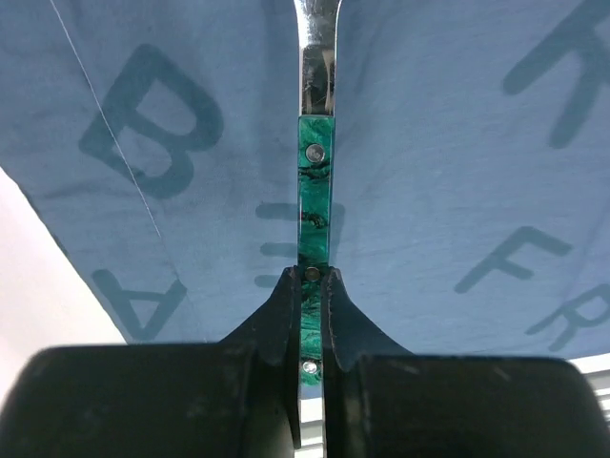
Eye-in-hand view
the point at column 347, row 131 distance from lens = 6.1 in
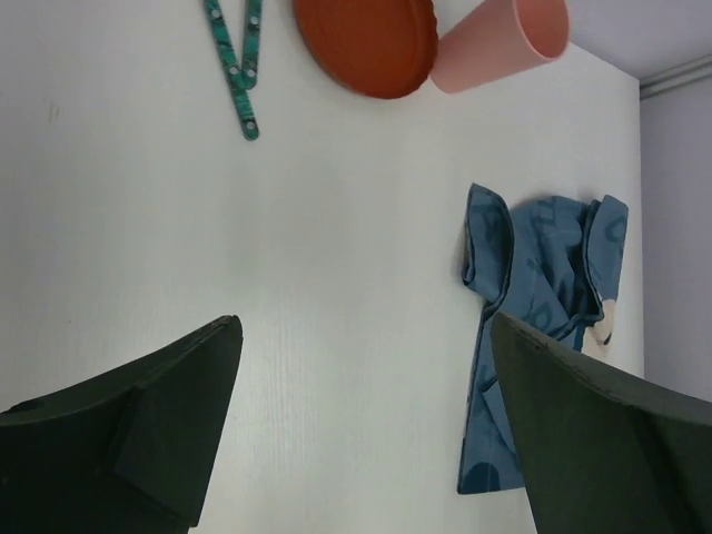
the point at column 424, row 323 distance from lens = 18.4 in
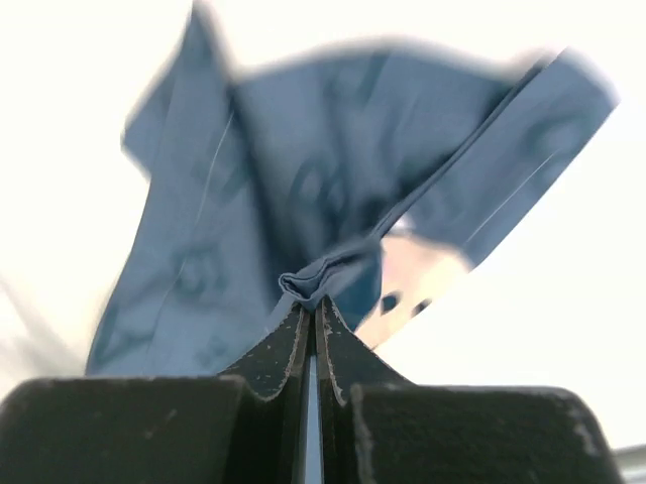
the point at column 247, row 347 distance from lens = 13.6 in
